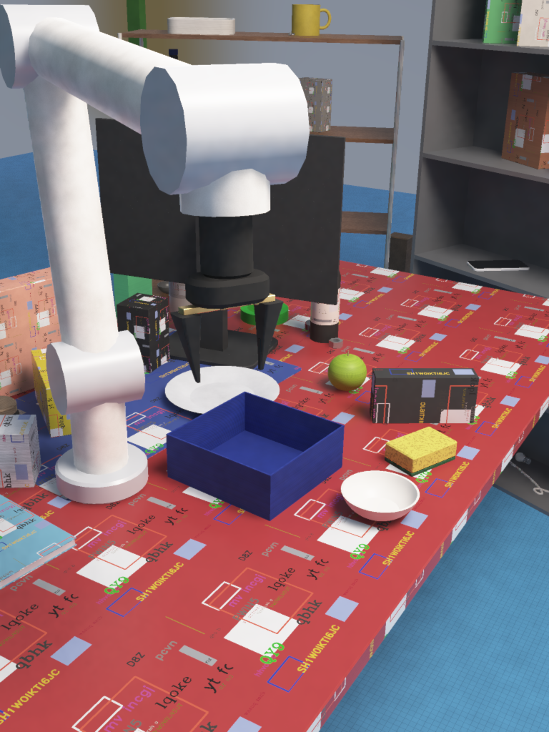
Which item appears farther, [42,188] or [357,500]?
[357,500]

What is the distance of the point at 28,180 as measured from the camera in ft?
20.125

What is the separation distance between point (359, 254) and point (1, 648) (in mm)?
3800

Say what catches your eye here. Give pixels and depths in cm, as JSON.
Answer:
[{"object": "nut", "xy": [335, 343], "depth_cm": 178.4}]

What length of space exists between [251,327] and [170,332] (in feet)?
0.577

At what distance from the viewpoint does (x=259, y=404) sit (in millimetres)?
1411

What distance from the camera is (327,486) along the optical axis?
1.298 metres

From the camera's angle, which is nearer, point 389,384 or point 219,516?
point 219,516

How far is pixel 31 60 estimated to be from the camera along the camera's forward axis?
108.5cm

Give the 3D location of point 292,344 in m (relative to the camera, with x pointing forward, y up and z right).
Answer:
(1.807, 0.045, 0.036)

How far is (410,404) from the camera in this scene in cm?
147.4

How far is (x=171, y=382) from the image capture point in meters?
1.582

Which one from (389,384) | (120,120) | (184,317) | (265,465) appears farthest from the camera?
(389,384)

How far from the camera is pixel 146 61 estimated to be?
81.9cm

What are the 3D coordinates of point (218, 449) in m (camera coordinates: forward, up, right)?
(1.387, -0.134, -0.090)

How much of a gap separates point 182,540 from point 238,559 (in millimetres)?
87

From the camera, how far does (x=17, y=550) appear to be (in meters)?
1.120

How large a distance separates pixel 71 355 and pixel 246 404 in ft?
1.159
